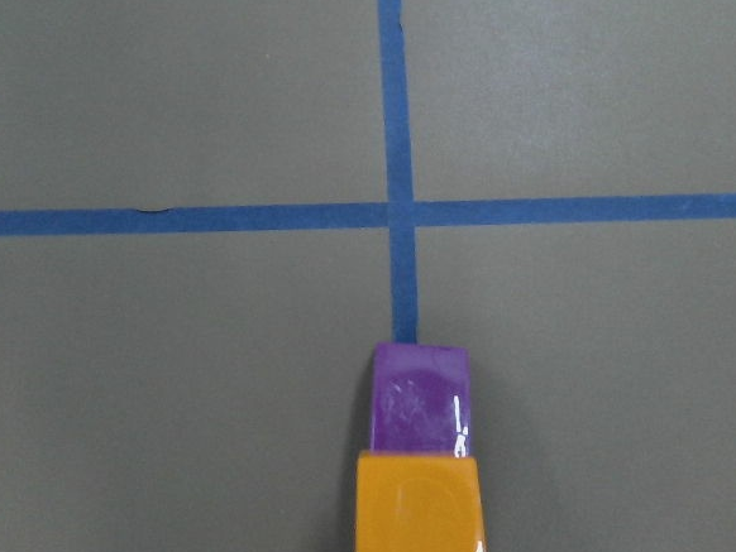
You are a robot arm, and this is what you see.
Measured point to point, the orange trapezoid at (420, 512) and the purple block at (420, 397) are 4.0 cm apart.
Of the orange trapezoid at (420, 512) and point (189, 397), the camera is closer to the orange trapezoid at (420, 512).
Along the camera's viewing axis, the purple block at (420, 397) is 18.0 cm out.
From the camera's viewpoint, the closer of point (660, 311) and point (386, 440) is point (386, 440).
